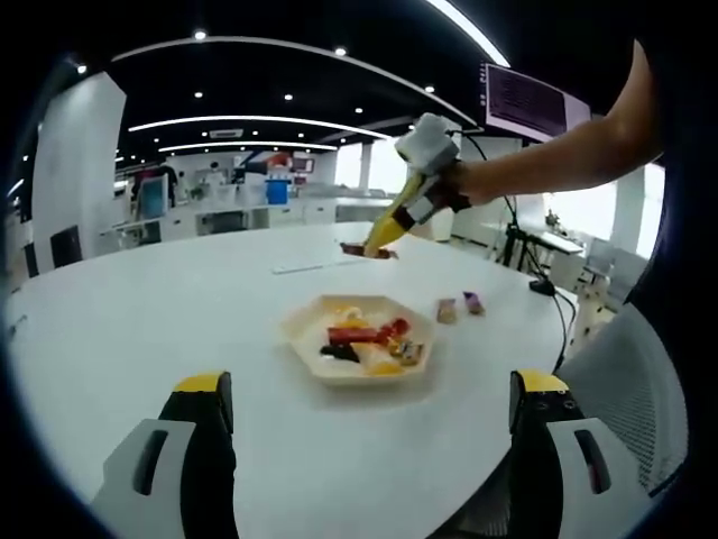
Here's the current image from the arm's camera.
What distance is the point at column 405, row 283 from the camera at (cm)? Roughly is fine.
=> around 57 centimeters
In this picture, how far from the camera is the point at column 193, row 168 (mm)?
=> around 4654 millimeters
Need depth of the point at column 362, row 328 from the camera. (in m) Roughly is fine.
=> around 0.34 meters
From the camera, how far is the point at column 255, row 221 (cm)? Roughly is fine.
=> around 272 centimeters
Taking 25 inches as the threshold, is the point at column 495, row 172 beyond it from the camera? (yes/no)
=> no
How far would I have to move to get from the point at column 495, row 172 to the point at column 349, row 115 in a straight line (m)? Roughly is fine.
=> around 5.60 meters
